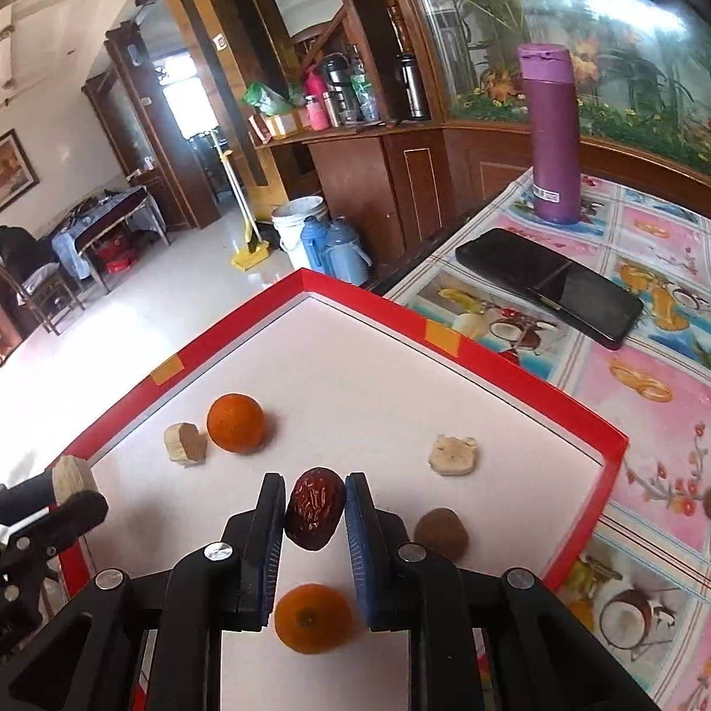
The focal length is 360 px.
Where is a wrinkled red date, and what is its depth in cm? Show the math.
Pixel: (315, 515)
Opposite edges: (301, 548), (328, 469)
Span in pixels = √((328 - 301)² + (548 - 469)²) = 83 px
Real span ≈ 2.8 cm
Depth = focal length · real span / span in pixels = 360 · 2.8 / 83 = 12.1 cm
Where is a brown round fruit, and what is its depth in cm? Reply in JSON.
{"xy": [440, 531], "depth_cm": 13.4}
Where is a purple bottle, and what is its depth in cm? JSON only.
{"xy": [553, 135], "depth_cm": 24.4}
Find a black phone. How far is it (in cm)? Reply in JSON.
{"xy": [548, 290], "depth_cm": 22.8}
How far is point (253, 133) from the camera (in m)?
1.559
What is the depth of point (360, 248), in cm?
148.4
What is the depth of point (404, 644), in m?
0.122
